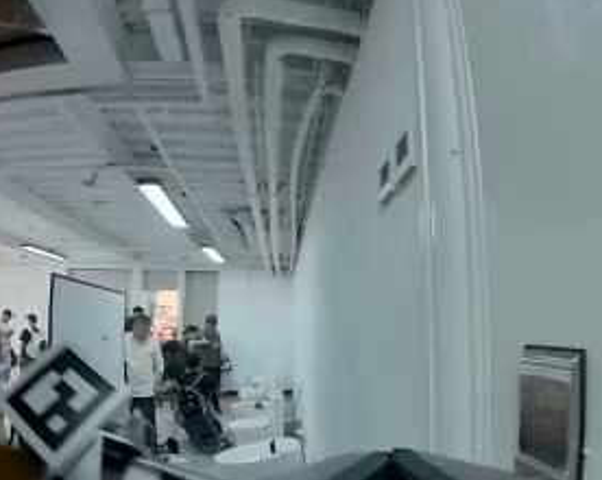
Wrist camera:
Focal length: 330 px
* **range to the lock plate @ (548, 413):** 20 centimetres.
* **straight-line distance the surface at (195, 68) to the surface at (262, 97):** 34 centimetres.
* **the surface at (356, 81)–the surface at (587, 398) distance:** 127 centimetres.
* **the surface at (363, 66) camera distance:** 111 centimetres.
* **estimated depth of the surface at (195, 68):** 147 centimetres.
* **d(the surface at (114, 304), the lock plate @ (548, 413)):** 270 centimetres.
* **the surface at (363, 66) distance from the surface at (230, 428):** 322 centimetres.
